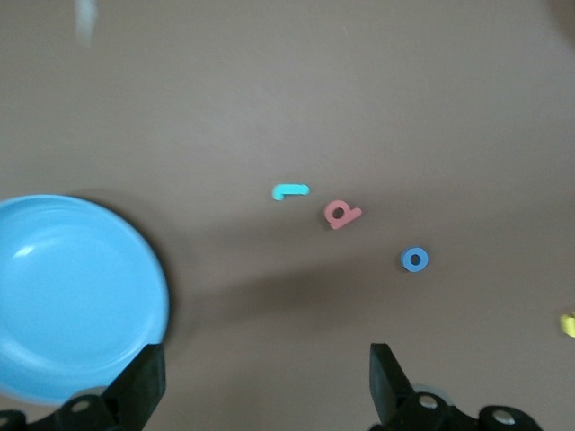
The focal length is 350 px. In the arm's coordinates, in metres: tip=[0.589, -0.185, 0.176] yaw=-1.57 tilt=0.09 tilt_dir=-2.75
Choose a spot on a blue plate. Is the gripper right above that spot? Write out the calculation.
Blue plate: pixel (84, 292)
Where the gripper would land: (273, 252)
Gap right in the picture ≈ -0.182 m
Gap up in the picture ≈ -0.032 m
Picture right, in the arm's axes = (cos(yaw), sin(yaw)) = (cos(-1.57), sin(-1.57)) = (0.001, -1.000)
Picture up, in the arm's axes = (-sin(yaw), cos(yaw)) = (1.000, 0.001)
Move = gap right × picture right + gap up × picture up = -0.182 × (0.001, -1.000) + (-0.032) × (1.000, 0.001) = (-0.032, 0.182) m
Target = tip + move = (0.589, -0.185) + (-0.032, 0.182) = (0.557, -0.003) m
Length of the move = √((-0.032)² + 0.182²) = 0.185 m
Lined up (within 0.02 m)? 0.185 ≥ 0.02, so no
